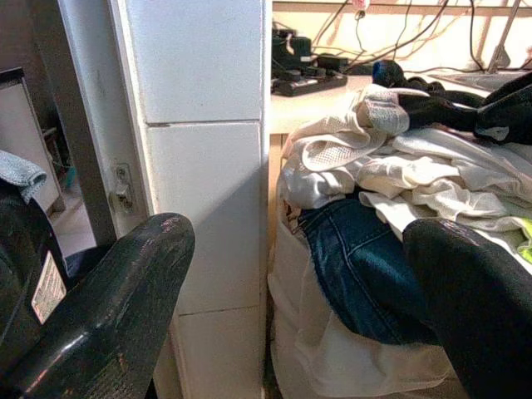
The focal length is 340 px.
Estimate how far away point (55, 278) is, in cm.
26.1
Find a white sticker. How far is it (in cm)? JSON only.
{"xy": [51, 291], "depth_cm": 24.9}
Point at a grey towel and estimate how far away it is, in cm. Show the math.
Location: (19, 172)
Edges: (8, 182), (27, 161)
Size in the image = √((27 - 8)² + (182 - 161)²) = 28 px
Real size ≈ 1.9 cm
Distance from the camera = focal length · real size / size in the image = 340 · 1.9 / 28 = 23.1 cm
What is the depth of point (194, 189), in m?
0.38
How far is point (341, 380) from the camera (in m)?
0.29
